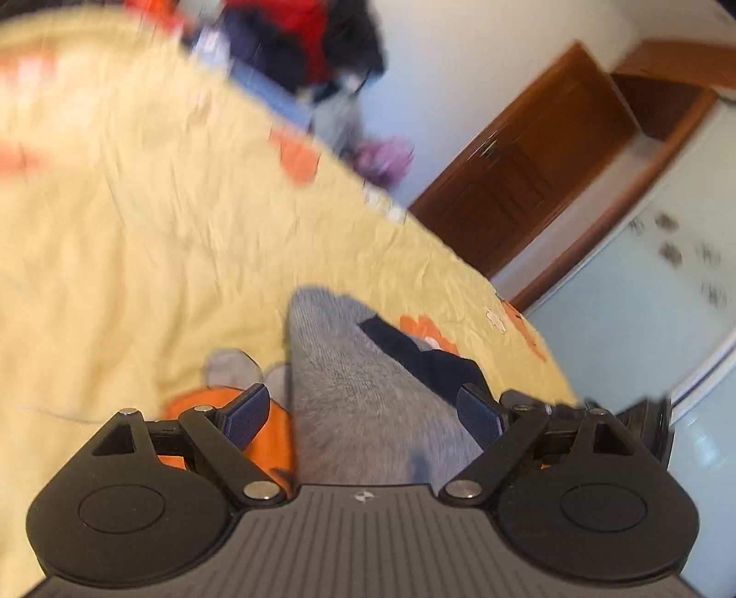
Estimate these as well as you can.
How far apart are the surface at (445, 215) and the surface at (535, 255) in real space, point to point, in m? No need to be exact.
0.8
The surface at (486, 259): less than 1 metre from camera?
no
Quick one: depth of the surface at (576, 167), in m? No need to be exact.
2.1
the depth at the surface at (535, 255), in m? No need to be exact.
2.4
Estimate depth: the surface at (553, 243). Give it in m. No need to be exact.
2.3
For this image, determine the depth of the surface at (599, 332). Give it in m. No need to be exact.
1.1
